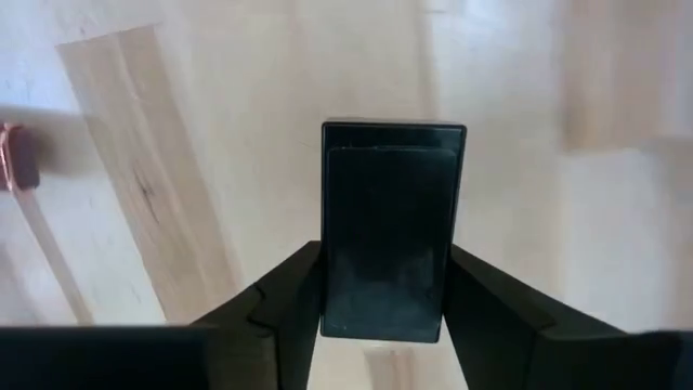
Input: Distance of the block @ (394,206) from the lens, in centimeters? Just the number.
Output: 8.8
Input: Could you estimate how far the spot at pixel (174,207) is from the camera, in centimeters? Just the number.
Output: 15.1
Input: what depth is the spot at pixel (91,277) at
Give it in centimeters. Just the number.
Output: 16.4
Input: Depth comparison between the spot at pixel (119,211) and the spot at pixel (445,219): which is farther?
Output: spot at pixel (119,211)
